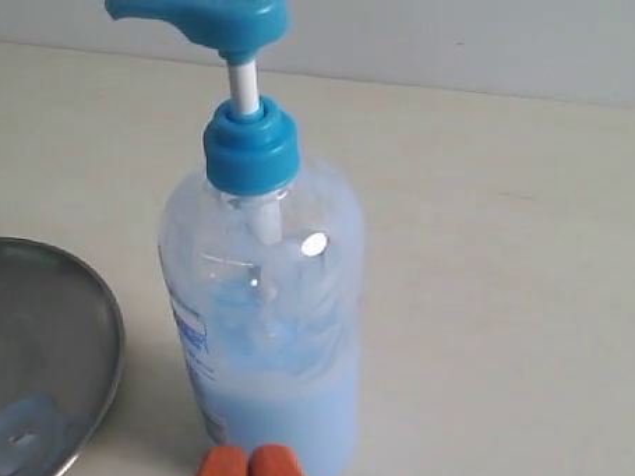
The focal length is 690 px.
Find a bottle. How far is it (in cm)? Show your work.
Pixel: (271, 321)
Edge pixels: (160, 256), (362, 212)
Span in pixels = √((362 − 160)² + (256 − 212)²) = 207 px
Real span ≈ 8.4 cm
Depth = focal length × real span / span in pixels = 690 × 8.4 / 207 = 28.0 cm
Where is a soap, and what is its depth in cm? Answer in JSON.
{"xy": [11, 447], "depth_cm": 42.5}
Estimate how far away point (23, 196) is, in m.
0.594
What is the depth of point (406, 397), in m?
0.422
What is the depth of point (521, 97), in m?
0.613
